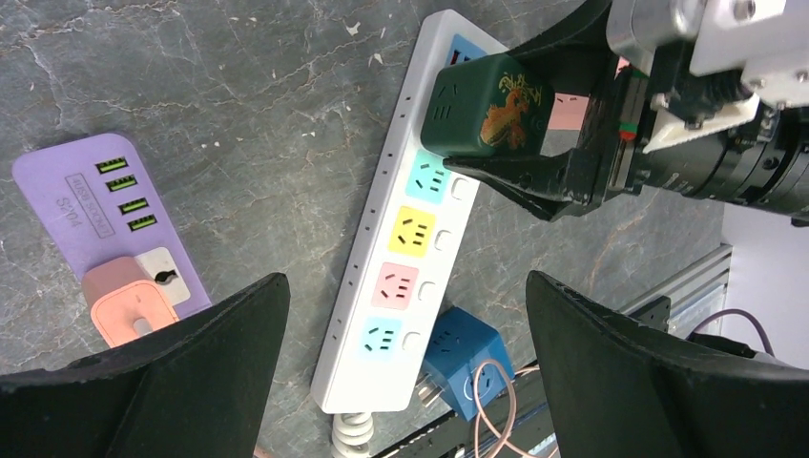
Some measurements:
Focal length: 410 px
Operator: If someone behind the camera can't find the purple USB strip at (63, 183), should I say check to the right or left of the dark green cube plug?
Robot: Left
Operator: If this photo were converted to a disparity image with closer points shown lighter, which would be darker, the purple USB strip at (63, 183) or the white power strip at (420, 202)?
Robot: The white power strip
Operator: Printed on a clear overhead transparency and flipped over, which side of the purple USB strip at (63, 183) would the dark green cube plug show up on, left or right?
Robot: Left
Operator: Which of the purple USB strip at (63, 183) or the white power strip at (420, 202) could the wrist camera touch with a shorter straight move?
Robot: The purple USB strip
